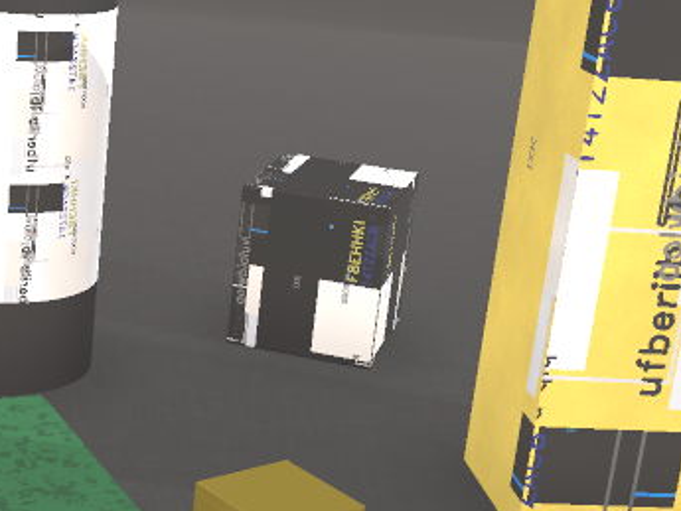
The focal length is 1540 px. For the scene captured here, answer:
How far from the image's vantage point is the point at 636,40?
0.504 meters

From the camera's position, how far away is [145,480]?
21.95 inches

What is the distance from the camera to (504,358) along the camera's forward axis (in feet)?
1.879

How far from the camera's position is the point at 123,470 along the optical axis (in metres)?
0.563

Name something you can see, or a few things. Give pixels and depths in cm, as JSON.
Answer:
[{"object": "box", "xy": [668, 229], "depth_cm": 52.6}]

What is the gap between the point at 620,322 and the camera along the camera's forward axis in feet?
1.748

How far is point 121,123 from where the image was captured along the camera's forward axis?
1134mm

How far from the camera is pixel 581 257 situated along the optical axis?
1.715 ft
